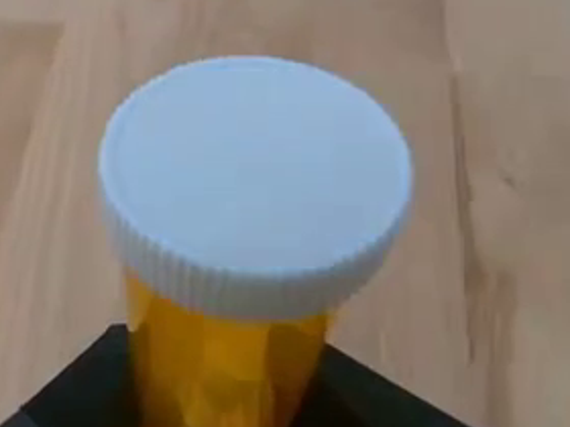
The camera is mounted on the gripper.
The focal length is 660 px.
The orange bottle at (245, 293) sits 50 millimeters from the camera.
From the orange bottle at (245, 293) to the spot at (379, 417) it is 32 millimeters.
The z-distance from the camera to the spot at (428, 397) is 181 millimeters.
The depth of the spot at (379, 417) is 75 millimeters.
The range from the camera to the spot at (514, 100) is 237 millimeters.
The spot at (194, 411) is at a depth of 75 millimeters.
